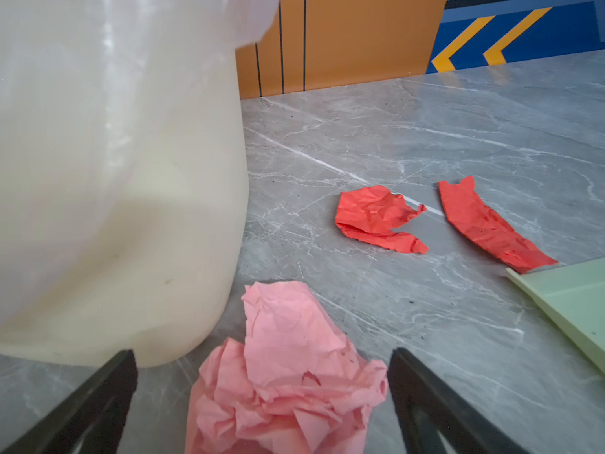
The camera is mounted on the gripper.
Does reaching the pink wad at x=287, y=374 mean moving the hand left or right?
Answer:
Right
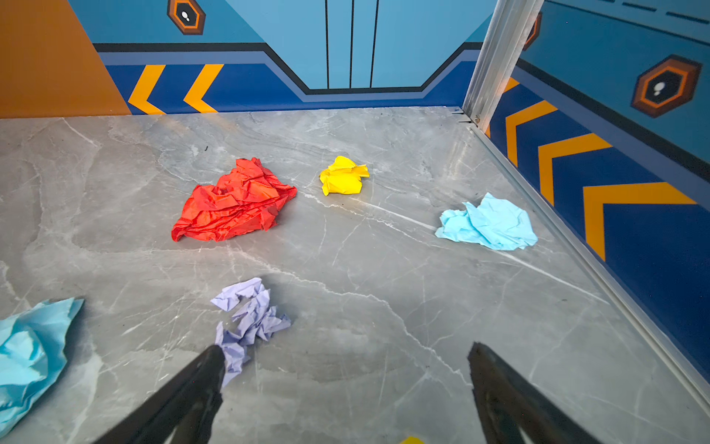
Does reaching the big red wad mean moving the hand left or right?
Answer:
Left
